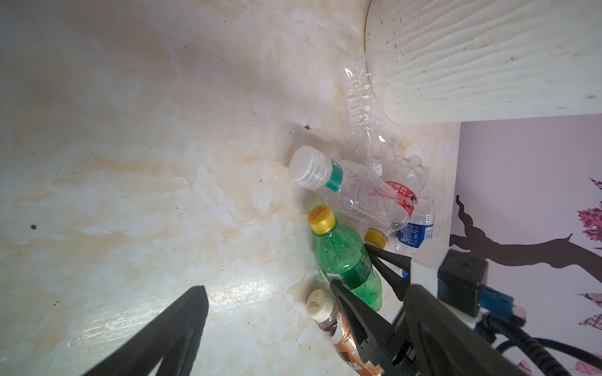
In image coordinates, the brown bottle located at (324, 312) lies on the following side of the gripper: right.
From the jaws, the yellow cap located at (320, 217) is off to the right as seen in the photo.
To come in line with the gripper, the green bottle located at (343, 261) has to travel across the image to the left.
